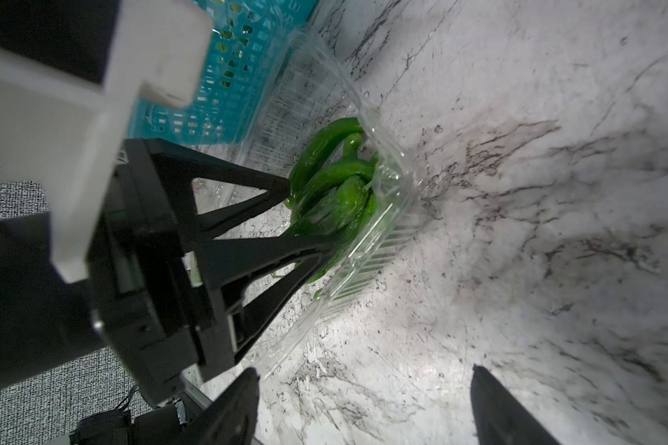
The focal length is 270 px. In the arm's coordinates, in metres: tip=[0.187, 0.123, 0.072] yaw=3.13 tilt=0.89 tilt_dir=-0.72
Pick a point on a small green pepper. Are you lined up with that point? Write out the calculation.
Small green pepper: pixel (331, 135)
Going straight down, the gripper lands at: (448, 342)
Gap right in the image ~ -0.068 m
Gap up in the image ~ 0.115 m
Image right, in the arm's axes = (cos(yaw), sin(yaw)) = (cos(3.13), sin(3.13)) = (-1.000, 0.012)
Image up, in the arm's axes = (-sin(yaw), cos(yaw)) = (-0.012, -1.000)
Move = gap right * image right + gap up * image up = -0.068 * (-1.000, 0.012) + 0.115 * (-0.012, -1.000) = (0.067, -0.116) m
New position = tip + move = (0.187, 0.123) + (0.067, -0.116) = (0.254, 0.007) m
Distance to move = sqrt(0.067**2 + (-0.116)**2) = 0.134 m
Lined up (within 0.02 m)? 0.134 >= 0.02, so no
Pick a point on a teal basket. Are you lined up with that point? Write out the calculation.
Teal basket: pixel (251, 24)
Going straight down, the gripper lands at: (448, 342)
Gap right in the image ~ -0.140 m
Gap up in the image ~ 0.213 m
Image right, in the arm's axes = (cos(yaw), sin(yaw)) = (cos(3.13), sin(3.13)) = (-1.000, 0.012)
Image up, in the arm's axes = (-sin(yaw), cos(yaw)) = (-0.012, -1.000)
Move = gap right * image right + gap up * image up = -0.140 * (-1.000, 0.012) + 0.213 * (-0.012, -1.000) = (0.137, -0.215) m
New position = tip + move = (0.187, 0.123) + (0.137, -0.215) = (0.324, -0.092) m
Distance to move = sqrt(0.137**2 + (-0.215)**2) = 0.255 m
Lined up (within 0.02 m)? 0.255 >= 0.02, so no
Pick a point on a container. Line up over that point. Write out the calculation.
Container: pixel (312, 95)
Going straight down, the gripper lands at: (448, 342)
Gap right in the image ~ -0.123 m
Gap up in the image ~ 0.171 m
Image right, in the arm's axes = (cos(yaw), sin(yaw)) = (cos(3.13), sin(3.13)) = (-1.000, 0.012)
Image up, in the arm's axes = (-sin(yaw), cos(yaw)) = (-0.012, -1.000)
Move = gap right * image right + gap up * image up = -0.123 * (-1.000, 0.012) + 0.171 * (-0.012, -1.000) = (0.121, -0.172) m
New position = tip + move = (0.187, 0.123) + (0.121, -0.172) = (0.308, -0.049) m
Distance to move = sqrt(0.121**2 + (-0.172)**2) = 0.210 m
Lined up already (within 0.02 m)? 0.210 >= 0.02, so no
